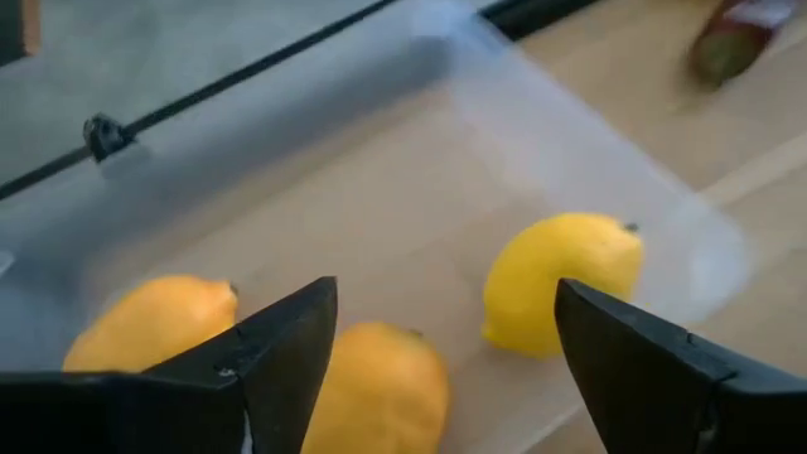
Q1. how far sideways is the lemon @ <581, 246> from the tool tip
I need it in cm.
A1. Right by 5.6 cm

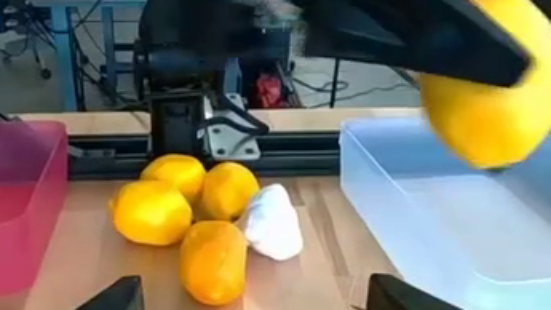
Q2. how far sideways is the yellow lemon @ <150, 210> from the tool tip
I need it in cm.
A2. Left by 5.2 cm

